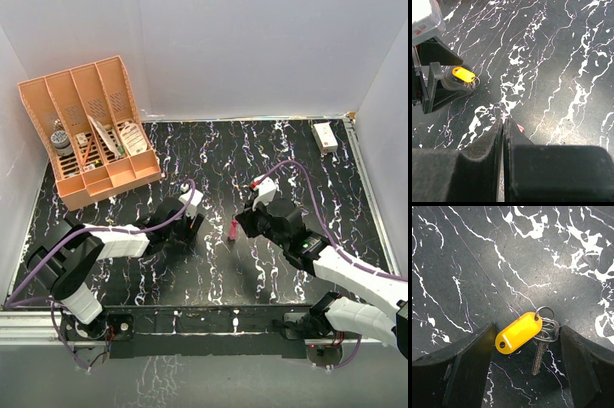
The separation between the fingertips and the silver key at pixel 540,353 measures 2.7 centimetres.
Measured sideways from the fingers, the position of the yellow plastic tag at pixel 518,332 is 0.7 centimetres left.
